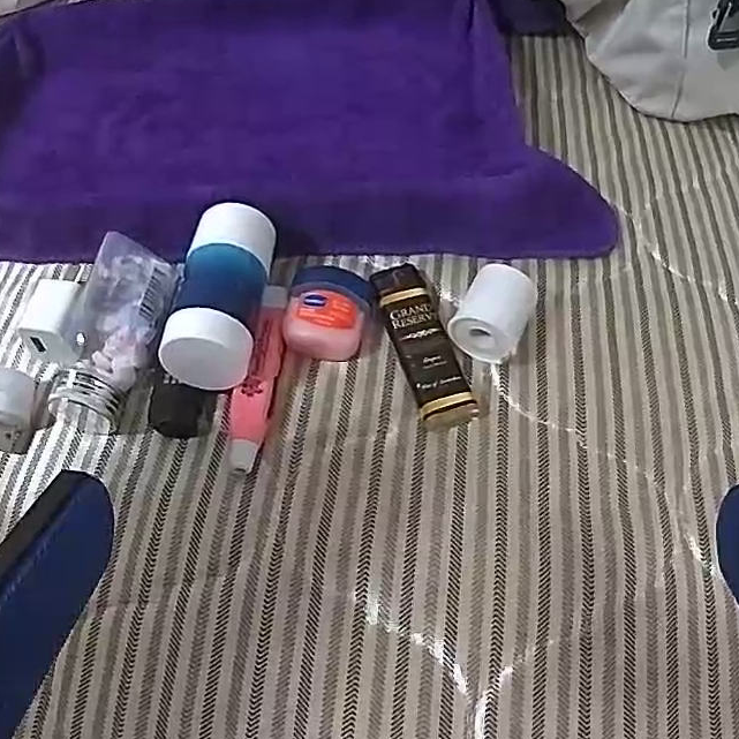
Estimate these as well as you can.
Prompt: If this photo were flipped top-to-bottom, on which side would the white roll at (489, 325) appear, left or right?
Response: right

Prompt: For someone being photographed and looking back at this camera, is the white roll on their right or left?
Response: left

